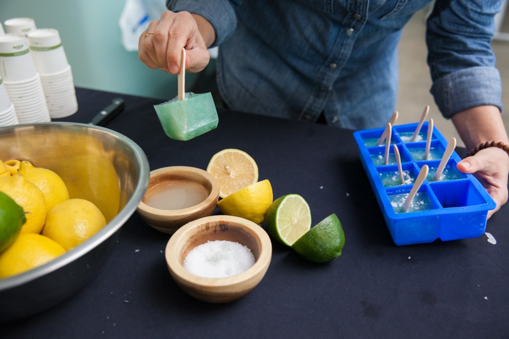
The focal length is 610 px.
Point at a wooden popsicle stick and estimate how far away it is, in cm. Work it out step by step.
Position in the image: (182, 77)
Endpoints: (181, 101), (184, 47)
Span in the image = sqrt((184 - 181)^2 + (101 - 47)^2) = 54 px
Real span: about 6.3 cm
Depth = focal length * real span / span in the image = 610 * 6.3 / 54 = 71.2 cm
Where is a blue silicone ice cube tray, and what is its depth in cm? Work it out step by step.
Position in the image: (443, 194)
Endpoints: (354, 132), (479, 235)
Span in the image = sqrt((479 - 354)^2 + (235 - 132)^2) = 162 px
Real span: about 19.3 cm
Depth = focal length * real span / span in the image = 610 * 19.3 / 162 = 72.7 cm
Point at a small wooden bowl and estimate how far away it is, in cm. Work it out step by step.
Position in the image: (218, 233)
Endpoints: (168, 263), (272, 250)
Span in the image = sqrt((272 - 168)^2 + (263 - 250)^2) = 105 px
Real span: about 10.9 cm
Depth = focal length * real span / span in the image = 610 * 10.9 / 105 = 63.3 cm
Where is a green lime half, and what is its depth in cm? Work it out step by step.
Position in the image: (321, 240)
Endpoints: (300, 255), (341, 227)
Span in the image = sqrt((341 - 300)^2 + (255 - 227)^2) = 50 px
Real span: about 5.4 cm
Depth = focal length * real span / span in the image = 610 * 5.4 / 50 = 65.9 cm
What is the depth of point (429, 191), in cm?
72.8
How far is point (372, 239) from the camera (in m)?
0.72
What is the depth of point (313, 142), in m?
0.92
